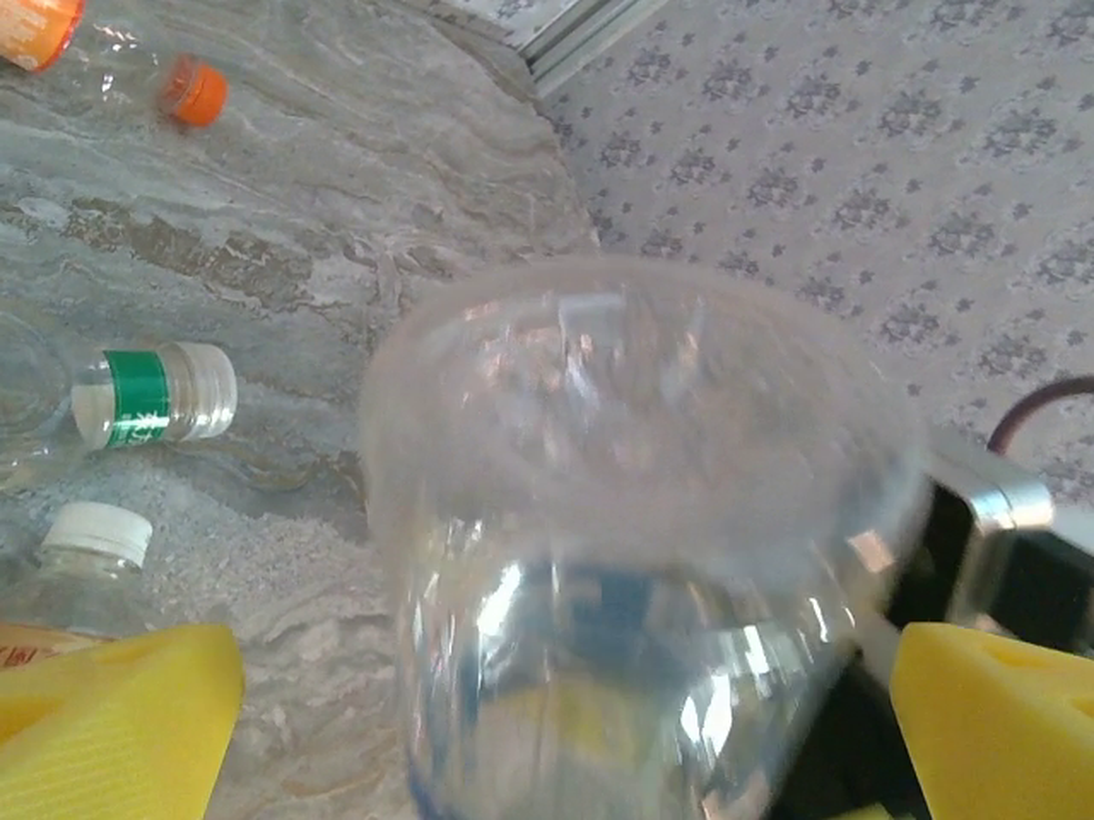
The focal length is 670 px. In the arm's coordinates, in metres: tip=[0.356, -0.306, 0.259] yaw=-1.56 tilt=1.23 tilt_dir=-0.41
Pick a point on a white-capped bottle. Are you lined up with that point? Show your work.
White-capped bottle: pixel (94, 538)
Spot straight below the gripper: (27, 770)
Offset right in the image: about -0.018 m, after correcting for the viewing angle (in raw pixels, the point is right of the landing spot)
Offset up in the image: about 0.064 m
Image right, in the arm's axes = (cos(yaw), sin(yaw)) = (cos(-1.56), sin(-1.56)) = (0.011, -1.000)
Image up, in the arm's axes = (-sin(yaw), cos(yaw)) = (1.000, 0.011)
Move = offset right * image right + offset up * image up = -0.018 * (0.011, -1.000) + 0.064 * (1.000, 0.011) = (0.064, 0.019) m
Goal = tip + move = (0.356, -0.306) + (0.064, 0.019) = (0.420, -0.287) m
Length of the move = sqrt(0.064^2 + 0.019^2) = 0.067 m
Lined up (within 0.02 m)? 0.067 >= 0.02, so no
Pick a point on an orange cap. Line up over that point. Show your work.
Orange cap: pixel (197, 89)
Spot straight below the gripper: (27, 770)
Offset right in the image: about -0.052 m, after correcting for the viewing angle (in raw pixels, the point is right of the landing spot)
Offset up in the image: about 0.293 m
Image right, in the arm's axes = (cos(yaw), sin(yaw)) = (cos(-1.56), sin(-1.56)) = (0.011, -1.000)
Image up, in the arm's axes = (-sin(yaw), cos(yaw)) = (1.000, 0.011)
Move = offset right * image right + offset up * image up = -0.052 * (0.011, -1.000) + 0.293 * (1.000, 0.011) = (0.292, 0.055) m
Goal = tip + move = (0.356, -0.306) + (0.292, 0.055) = (0.648, -0.251) m
Length of the move = sqrt(0.292^2 + 0.055^2) = 0.297 m
Already lined up (within 0.02 m)? 0.297 >= 0.02, so no
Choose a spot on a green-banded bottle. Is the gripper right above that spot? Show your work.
Green-banded bottle: pixel (146, 393)
Spot straight below the gripper: (27, 770)
Offset right in the image: about -0.022 m, after correcting for the viewing angle (in raw pixels, the point is right of the landing spot)
Offset up in the image: about 0.119 m
Image right, in the arm's axes = (cos(yaw), sin(yaw)) = (cos(-1.56), sin(-1.56)) = (0.011, -1.000)
Image up, in the arm's axes = (-sin(yaw), cos(yaw)) = (1.000, 0.011)
Move = offset right * image right + offset up * image up = -0.022 * (0.011, -1.000) + 0.119 * (1.000, 0.011) = (0.119, 0.023) m
Goal = tip + move = (0.356, -0.306) + (0.119, 0.023) = (0.475, -0.283) m
Length of the move = sqrt(0.119^2 + 0.023^2) = 0.121 m
Lined up (within 0.02 m)? 0.121 >= 0.02, so no
